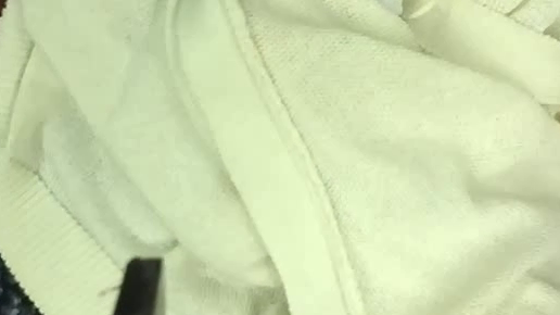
What's the length of the vector from the point at (554, 192) to the point at (173, 39) in m? Round it.
The actual distance between the point at (554, 192) and the point at (173, 39) is close to 0.18 metres.

The point at (345, 126) is how far from the camera in m? Round it.
The point at (345, 126) is at a depth of 0.32 metres.

What distance is there between the point at (70, 42) and the point at (345, 126) in m? Round it.
The 3D distance between the point at (70, 42) and the point at (345, 126) comes to 0.13 metres.

Depth reading at the point at (131, 187) in m? Round it.
In this image, the depth of the point at (131, 187) is roughly 0.37 metres.

What depth does the camera see the point at (173, 39) at in m? Round it.
From the lens, the point at (173, 39) is about 0.32 metres away.

